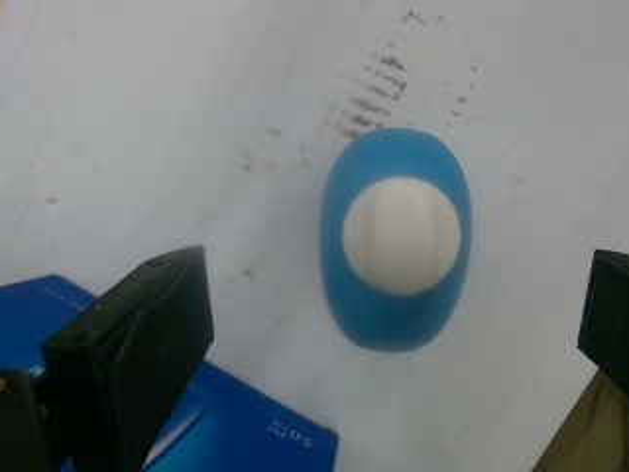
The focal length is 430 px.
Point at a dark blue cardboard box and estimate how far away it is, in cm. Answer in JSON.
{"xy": [232, 421], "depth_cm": 27.1}
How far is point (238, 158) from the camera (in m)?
0.305
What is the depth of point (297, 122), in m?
0.301
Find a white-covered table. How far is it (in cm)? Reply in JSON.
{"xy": [134, 128], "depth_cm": 30.6}
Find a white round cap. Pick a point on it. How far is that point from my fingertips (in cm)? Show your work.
Where the fingertips would meet: at (391, 260), depth ≈ 11.2 cm
White round cap: at (398, 240), depth ≈ 11.1 cm
Ahead = object depth − fingertip depth = 11.1 − 11.2 = -0.1 cm
Right of the fingertips ≈ 0.2 cm
Down from the fingertips ≈ -0.5 cm
Total distance = √(ahead² + right² + down²) = √((-0.1)² + 0.2² + (-0.5)²) = 0.5 cm
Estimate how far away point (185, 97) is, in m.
0.302
